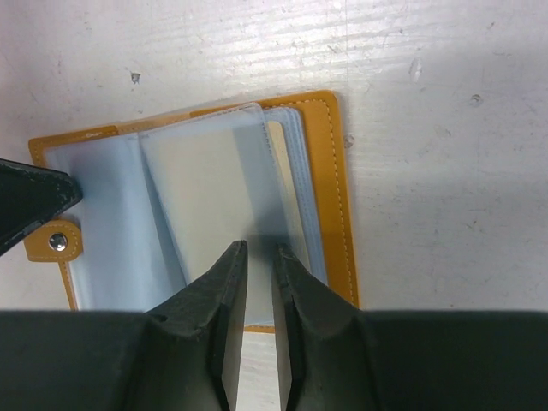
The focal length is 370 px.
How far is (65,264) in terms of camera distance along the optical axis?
0.198 m

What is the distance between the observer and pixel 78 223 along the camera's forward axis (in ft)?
0.610

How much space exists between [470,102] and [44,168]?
180 millimetres

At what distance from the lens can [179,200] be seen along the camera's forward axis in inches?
6.43

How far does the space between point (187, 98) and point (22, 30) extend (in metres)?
0.092

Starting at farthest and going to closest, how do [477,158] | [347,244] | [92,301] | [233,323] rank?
[92,301]
[347,244]
[477,158]
[233,323]

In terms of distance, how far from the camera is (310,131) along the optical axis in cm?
14.0

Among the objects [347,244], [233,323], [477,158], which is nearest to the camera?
[233,323]

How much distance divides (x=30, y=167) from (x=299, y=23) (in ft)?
0.427

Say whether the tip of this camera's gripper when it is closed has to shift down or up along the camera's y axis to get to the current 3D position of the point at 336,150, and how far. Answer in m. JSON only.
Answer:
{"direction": "up", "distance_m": 0.039}

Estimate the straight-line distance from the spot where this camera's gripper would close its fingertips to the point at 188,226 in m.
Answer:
0.037

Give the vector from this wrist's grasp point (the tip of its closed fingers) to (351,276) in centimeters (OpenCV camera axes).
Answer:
(3.8, 1.1, 0.4)

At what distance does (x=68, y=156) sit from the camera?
179 mm

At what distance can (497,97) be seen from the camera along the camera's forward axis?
11.9cm

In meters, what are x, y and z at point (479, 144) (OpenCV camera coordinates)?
(0.069, -0.020, 0.125)

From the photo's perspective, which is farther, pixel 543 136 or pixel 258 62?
pixel 258 62

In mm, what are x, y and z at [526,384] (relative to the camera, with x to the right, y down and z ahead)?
(21, 15, 30)

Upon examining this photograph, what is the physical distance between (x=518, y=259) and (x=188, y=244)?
130 mm

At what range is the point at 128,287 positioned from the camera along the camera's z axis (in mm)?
186

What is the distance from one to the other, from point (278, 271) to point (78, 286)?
13.1cm

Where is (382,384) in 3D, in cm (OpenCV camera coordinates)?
(0.9, 1.5, 3.2)

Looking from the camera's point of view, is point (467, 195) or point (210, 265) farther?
point (210, 265)

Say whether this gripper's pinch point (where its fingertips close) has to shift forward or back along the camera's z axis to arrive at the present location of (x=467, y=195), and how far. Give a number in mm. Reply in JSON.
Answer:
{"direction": "back", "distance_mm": 19}

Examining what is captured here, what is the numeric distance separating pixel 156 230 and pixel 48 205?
0.050m

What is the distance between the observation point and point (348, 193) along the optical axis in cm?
14.4

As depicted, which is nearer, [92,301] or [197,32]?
[197,32]

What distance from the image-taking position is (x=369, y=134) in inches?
5.31
